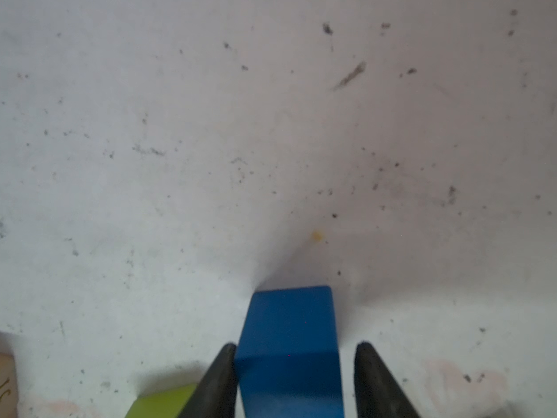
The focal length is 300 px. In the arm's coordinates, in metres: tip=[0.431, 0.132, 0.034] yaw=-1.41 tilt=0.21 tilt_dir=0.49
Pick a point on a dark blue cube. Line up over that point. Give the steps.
Dark blue cube: pixel (289, 351)
Spot straight below the gripper: (292, 361)
Gap right in the picture ≈ 0.000 m
Gap up in the picture ≈ 0.012 m
Picture right, in the arm's axes = (cos(yaw), sin(yaw)) = (cos(-1.41), sin(-1.41)) = (0.160, -0.987)
Picture up, in the arm's axes = (-sin(yaw), cos(yaw)) = (0.987, 0.160)
Move = gap right · picture right + gap up · picture up = 0.000 · (0.160, -0.987) + 0.012 · (0.987, 0.160) = (0.012, 0.002) m
New position = tip + move = (0.431, 0.132) + (0.012, 0.002) = (0.443, 0.134) m
Length of the move = √(0.012² + 0.002²) = 0.012 m
Lined up to begin with (within 0.02 m)? 0.012 < 0.02, so yes
